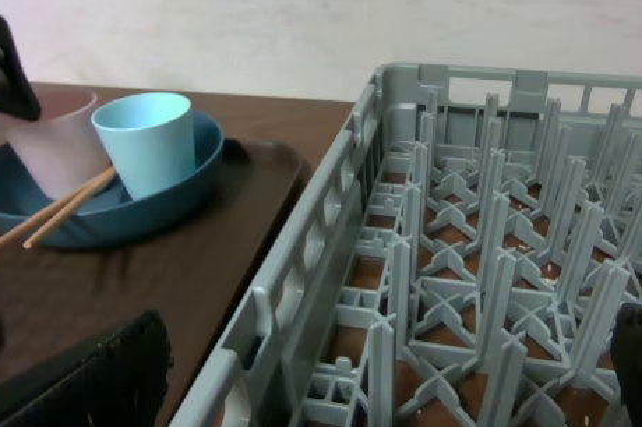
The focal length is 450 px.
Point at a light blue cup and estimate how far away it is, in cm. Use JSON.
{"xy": [140, 115], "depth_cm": 39.9}
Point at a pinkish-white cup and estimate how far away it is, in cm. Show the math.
Pixel: (56, 145)
Edges: (23, 163), (90, 120)
Size in the image = sqrt((90 - 23)^2 + (163 - 120)^2) = 80 px
Physical size: about 6.7 cm
Depth = focal length * physical size / size in the image = 450 * 6.7 / 80 = 37.7 cm
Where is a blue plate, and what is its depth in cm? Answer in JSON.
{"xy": [115, 219], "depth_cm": 33.4}
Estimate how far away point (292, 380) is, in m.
0.22
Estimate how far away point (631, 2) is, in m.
0.51
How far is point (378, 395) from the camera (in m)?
0.20
